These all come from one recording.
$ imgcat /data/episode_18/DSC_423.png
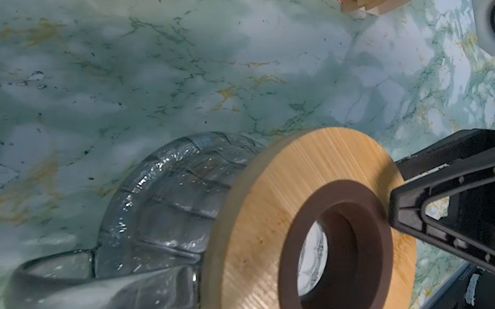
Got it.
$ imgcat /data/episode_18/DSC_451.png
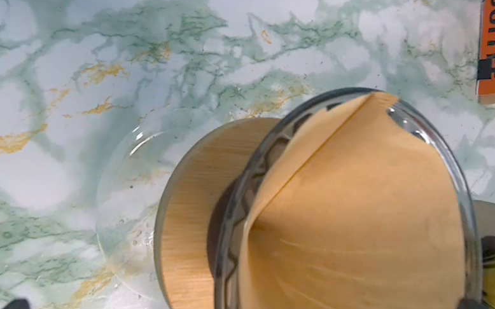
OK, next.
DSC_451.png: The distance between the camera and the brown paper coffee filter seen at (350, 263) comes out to 189 mm.
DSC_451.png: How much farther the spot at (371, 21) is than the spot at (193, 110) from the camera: 70 mm.
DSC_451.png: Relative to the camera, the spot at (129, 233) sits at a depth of 297 mm.
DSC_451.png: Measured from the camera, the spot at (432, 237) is 173 mm away.
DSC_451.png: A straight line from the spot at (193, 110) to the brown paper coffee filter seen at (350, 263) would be 163 mm long.
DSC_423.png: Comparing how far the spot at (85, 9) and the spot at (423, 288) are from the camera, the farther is the spot at (423, 288).
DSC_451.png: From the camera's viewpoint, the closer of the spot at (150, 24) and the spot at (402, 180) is the spot at (402, 180).
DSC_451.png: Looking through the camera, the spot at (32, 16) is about 257 mm away.
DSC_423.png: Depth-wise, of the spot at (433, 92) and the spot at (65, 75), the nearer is the spot at (65, 75).
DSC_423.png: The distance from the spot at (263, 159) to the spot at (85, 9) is 129 mm.
